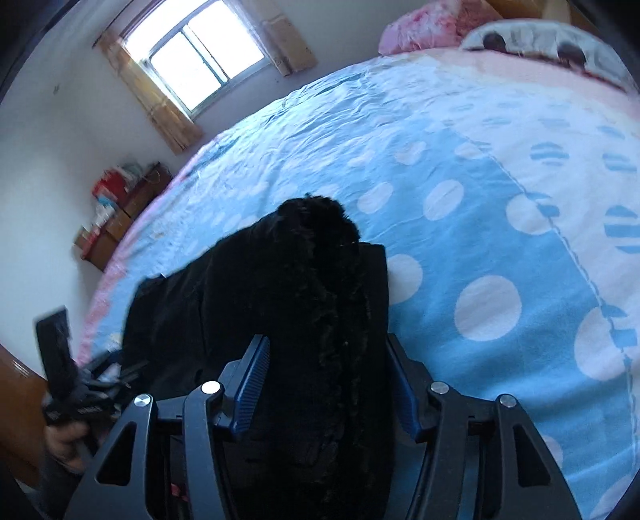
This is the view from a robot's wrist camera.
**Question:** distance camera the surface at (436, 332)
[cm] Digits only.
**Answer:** 9.5

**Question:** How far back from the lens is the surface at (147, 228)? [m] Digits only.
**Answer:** 0.606

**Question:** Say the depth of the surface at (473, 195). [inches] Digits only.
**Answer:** 4.5

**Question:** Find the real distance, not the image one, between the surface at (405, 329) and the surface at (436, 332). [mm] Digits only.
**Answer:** 16

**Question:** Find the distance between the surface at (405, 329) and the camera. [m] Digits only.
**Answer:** 0.107

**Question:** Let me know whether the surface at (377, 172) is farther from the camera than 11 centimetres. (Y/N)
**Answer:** Y

